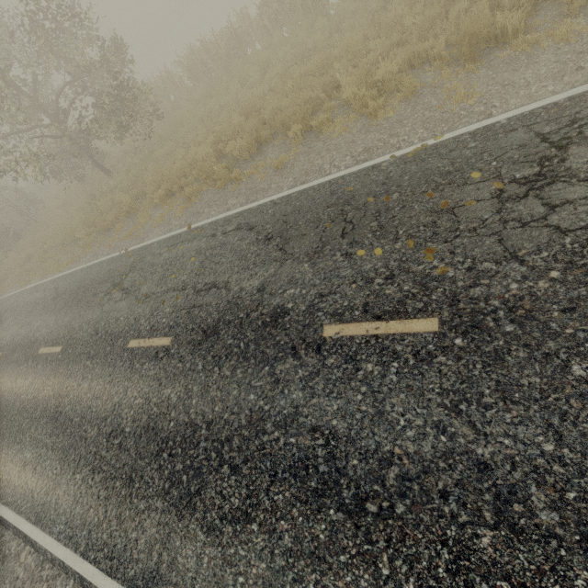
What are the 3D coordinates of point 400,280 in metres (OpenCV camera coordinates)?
(1.46, -0.18, 4.04)

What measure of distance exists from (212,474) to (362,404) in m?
2.34

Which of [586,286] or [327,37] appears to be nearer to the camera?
[586,286]

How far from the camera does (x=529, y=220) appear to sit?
11.7ft

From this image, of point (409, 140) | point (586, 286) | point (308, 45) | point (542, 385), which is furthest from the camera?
point (308, 45)

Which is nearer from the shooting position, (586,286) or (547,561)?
(547,561)

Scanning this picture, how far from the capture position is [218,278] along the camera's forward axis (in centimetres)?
630

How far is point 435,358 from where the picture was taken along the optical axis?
3312 mm

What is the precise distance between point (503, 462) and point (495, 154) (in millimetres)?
4115

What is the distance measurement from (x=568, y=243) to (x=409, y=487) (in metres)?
3.10

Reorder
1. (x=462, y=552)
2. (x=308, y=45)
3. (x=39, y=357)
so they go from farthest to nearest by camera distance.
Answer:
(x=308, y=45) > (x=39, y=357) > (x=462, y=552)

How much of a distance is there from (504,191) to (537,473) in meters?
3.33

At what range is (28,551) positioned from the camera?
5.43 m

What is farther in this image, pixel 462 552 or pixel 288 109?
pixel 288 109

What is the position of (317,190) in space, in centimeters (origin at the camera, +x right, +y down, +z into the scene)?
(50, -219, 623)

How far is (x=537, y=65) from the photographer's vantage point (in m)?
5.10

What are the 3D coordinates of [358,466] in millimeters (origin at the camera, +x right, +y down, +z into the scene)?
(703, 1870, 3191)

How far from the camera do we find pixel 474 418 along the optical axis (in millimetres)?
2875

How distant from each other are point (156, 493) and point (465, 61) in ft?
32.4

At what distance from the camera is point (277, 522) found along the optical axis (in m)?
3.36

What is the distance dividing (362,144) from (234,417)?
609 centimetres

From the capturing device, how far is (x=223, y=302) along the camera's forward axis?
578 centimetres

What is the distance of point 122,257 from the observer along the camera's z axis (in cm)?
998
